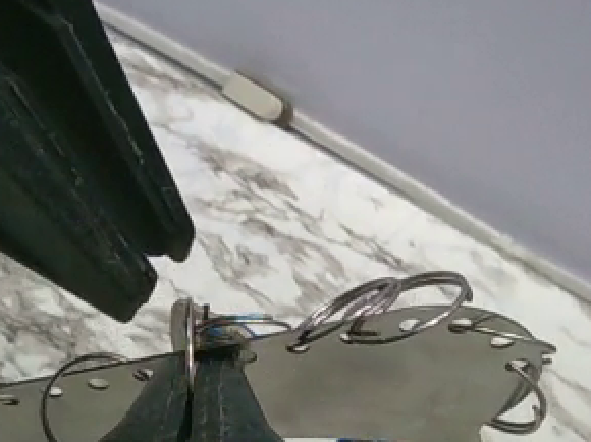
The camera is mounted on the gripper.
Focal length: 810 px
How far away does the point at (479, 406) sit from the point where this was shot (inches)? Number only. 6.2
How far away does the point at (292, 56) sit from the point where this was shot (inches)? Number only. 28.3
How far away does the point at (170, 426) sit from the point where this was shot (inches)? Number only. 4.1
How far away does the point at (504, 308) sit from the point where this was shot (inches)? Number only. 23.2
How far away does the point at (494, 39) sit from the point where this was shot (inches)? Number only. 24.2
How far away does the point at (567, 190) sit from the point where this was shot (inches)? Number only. 25.0
